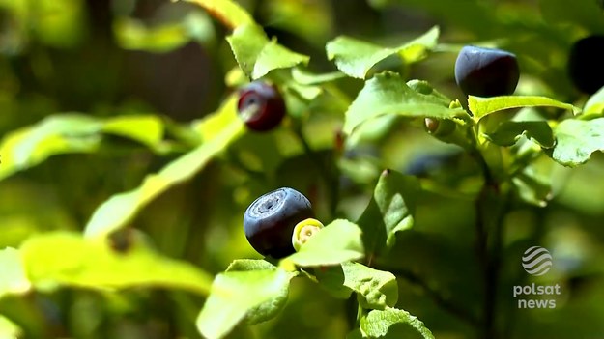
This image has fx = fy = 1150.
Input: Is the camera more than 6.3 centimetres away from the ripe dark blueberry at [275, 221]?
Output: Yes.
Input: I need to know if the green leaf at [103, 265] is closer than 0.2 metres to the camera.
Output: Yes.
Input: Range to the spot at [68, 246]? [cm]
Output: From where the picture was taken, the spot at [68, 246] is about 11.8 centimetres away.
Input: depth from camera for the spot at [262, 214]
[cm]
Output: Measured from the camera, the spot at [262, 214] is 13.3 centimetres away.
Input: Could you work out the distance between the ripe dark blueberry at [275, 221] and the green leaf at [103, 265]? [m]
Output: distance from the ripe dark blueberry at [275, 221] to the green leaf at [103, 265] is roughly 0.022 metres
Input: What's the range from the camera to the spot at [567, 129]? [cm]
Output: From the lens, the spot at [567, 129] is about 13.5 centimetres away.
